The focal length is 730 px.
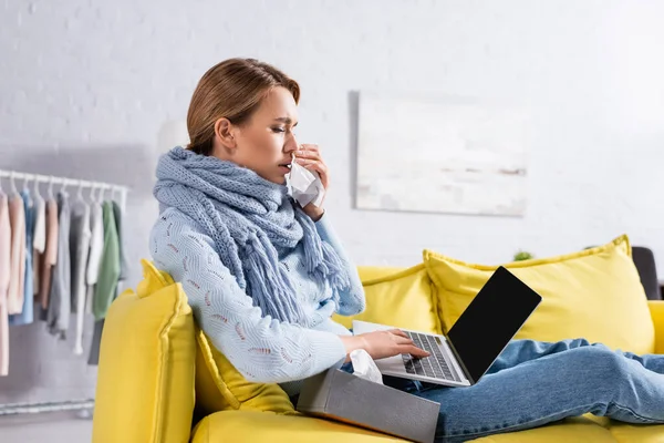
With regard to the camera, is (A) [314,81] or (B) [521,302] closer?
(B) [521,302]

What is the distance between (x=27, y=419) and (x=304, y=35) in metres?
2.30

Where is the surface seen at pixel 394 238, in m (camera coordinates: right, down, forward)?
(0.34, 0.09, 3.96)

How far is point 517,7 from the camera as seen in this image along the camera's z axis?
418cm

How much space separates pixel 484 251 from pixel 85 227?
2110 mm

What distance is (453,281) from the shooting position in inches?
87.0

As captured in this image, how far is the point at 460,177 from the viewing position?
4.04 metres

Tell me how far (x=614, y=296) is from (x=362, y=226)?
6.09 ft

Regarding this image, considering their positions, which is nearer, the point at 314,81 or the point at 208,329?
the point at 208,329

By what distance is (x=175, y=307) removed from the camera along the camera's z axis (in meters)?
1.33

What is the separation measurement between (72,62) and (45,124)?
12.7 inches

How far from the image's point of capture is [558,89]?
423 centimetres

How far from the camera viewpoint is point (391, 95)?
3.95 meters

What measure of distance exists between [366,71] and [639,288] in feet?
6.87

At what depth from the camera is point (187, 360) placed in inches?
53.8

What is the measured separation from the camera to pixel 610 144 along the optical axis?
4305 mm

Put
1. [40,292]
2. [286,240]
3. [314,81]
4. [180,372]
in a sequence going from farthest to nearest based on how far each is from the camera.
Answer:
[314,81], [40,292], [286,240], [180,372]

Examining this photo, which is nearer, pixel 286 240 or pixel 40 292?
pixel 286 240

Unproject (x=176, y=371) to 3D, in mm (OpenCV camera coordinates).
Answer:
(-284, 274, 1340)

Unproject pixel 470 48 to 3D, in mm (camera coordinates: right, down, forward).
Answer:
(776, -968, 4105)

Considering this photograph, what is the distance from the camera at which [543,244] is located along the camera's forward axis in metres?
4.18

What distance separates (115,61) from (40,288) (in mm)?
1166

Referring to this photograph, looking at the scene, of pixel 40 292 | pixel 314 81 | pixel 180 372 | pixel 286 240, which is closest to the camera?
pixel 180 372
